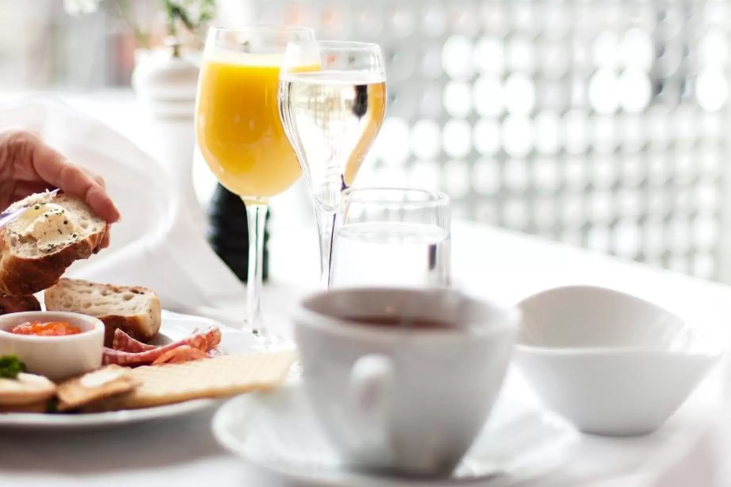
What's the distance to the white napkin at (134, 194) from the camera position? Answer in a sentence. Answer: Looking through the camera, the white napkin at (134, 194) is about 1.306 metres away.
How far are the white napkin at (134, 194) and the glass of orange juice at (246, 131) from each other? Answer in a sentence. Answer: The estimated distance from the glass of orange juice at (246, 131) to the white napkin at (134, 194) is 0.148 metres.
Which would the camera see as farther away: the white coffee cup or the wine glass of white wine at (332, 122)? Answer in a sentence. Answer: Of the white coffee cup and the wine glass of white wine at (332, 122), the more distant from the viewpoint is the wine glass of white wine.
Find out if the white bowl at (608, 357) is farther than 2 metres from the camera
Write 1 for yes and 0 for no. Answer: 0
Distance of the glass of orange juice at (246, 131) from the lens? Answer in a sentence. Answer: The glass of orange juice at (246, 131) lies at roughly 1.190 metres from the camera.
